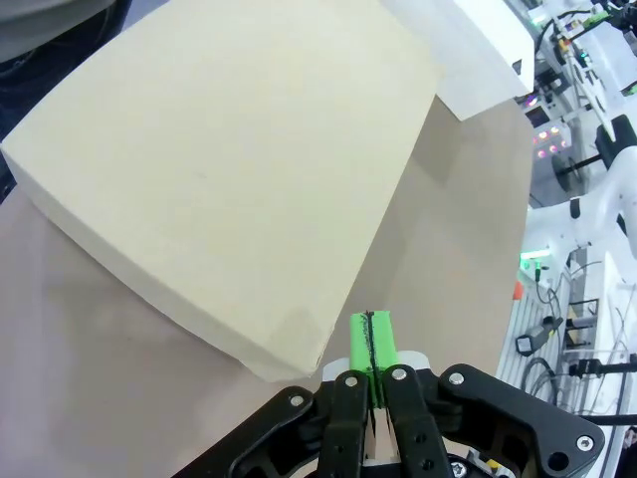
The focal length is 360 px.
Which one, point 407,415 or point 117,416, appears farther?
point 117,416

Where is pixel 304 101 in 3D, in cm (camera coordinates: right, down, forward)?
(-1.2, -9.9, 23.5)

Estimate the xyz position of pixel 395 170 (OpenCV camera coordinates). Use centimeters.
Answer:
(5.7, -5.7, 27.1)

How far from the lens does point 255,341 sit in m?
0.183

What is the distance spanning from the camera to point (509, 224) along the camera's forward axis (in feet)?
1.871

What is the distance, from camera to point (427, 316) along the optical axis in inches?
16.56

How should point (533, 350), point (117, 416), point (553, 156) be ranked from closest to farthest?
point (117, 416) < point (533, 350) < point (553, 156)

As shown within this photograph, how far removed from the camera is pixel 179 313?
21.6 centimetres

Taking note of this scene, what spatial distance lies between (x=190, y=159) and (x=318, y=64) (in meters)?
0.130

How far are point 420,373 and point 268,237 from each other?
4.69 inches

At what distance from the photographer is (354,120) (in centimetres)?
25.7

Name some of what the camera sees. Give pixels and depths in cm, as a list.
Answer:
- box (230, 169): 19.5 cm

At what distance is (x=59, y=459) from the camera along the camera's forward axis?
19.6 centimetres

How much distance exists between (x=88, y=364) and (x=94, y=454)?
7.6 cm

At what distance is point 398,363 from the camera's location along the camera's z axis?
0.371 ft

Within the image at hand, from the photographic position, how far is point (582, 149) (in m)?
2.879

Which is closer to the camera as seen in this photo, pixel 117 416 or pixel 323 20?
pixel 117 416

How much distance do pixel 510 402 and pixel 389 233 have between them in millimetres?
335
